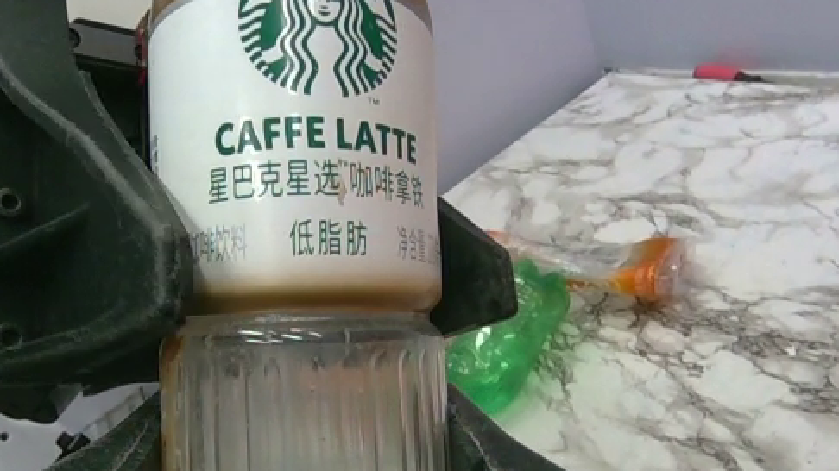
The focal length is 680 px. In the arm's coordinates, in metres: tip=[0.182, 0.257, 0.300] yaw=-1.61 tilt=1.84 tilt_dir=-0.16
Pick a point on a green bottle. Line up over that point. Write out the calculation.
Green bottle: pixel (492, 359)
Where the gripper would land: (324, 400)
Gap right in the image ≈ 0.010 m
Gap up in the image ≈ 0.289 m
Image right, in the arm's axes = (cos(yaw), sin(yaw)) = (cos(-1.61), sin(-1.61)) = (-0.039, -0.999)
Image up, in the arm's axes = (-sin(yaw), cos(yaw)) = (0.999, -0.039)
Move = gap right × image right + gap up × image up = 0.010 × (-0.039, -0.999) + 0.289 × (0.999, -0.039) = (0.288, -0.021) m
Target = tip + move = (0.182, 0.257) + (0.288, -0.021) = (0.470, 0.236) m
Distance to move = √(0.288² + (-0.021)²) = 0.289 m
Lined up before moving (within 0.02 m)? 0.289 ≥ 0.02, so no
